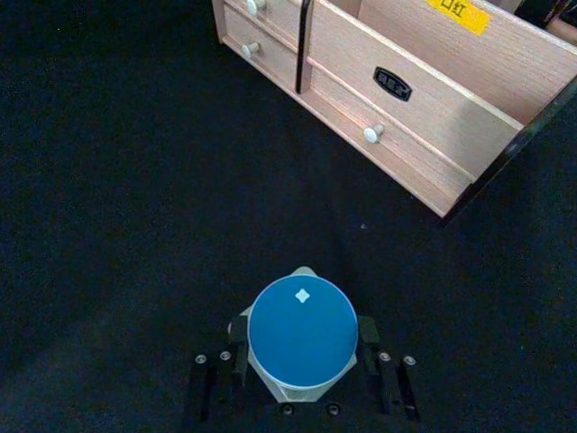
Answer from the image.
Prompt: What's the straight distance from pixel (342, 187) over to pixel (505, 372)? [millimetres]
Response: 161 mm.

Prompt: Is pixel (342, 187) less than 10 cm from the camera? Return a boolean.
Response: False

